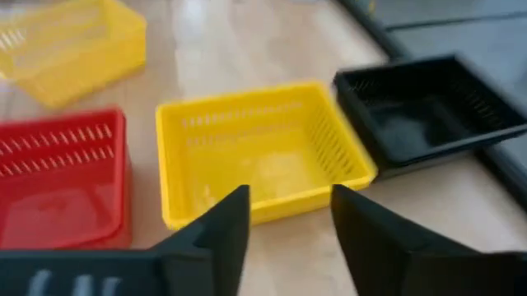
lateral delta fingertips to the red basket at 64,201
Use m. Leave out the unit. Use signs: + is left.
0.186
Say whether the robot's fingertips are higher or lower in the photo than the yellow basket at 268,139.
lower
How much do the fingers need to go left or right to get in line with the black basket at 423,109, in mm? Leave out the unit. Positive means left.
-176
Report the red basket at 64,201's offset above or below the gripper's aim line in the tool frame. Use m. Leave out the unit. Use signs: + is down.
0.068
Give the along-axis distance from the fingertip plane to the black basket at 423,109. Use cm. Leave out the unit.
21.9
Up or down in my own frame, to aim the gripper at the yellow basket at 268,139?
down
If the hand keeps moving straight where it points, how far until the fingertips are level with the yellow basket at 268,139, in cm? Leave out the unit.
17.3
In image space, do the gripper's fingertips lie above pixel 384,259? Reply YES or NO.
YES
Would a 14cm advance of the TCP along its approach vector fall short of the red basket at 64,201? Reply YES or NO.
NO
